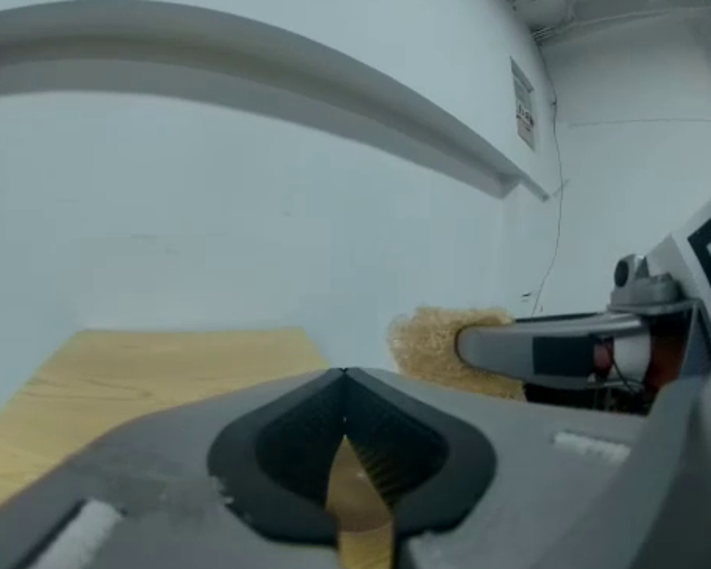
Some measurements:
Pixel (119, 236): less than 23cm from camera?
no
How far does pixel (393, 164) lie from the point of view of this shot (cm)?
Seen from the camera, pixel (393, 164) lies at a depth of 71.6cm.
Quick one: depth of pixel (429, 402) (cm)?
The range from the camera to pixel (429, 402) is 7.3cm.
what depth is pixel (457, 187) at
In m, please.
In this image, the depth of pixel (457, 187) is roughly 0.945m.
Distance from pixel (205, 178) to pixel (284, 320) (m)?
Pixel (205, 178) lies at a distance from pixel (284, 320) of about 0.414m.
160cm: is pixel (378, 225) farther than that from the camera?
no
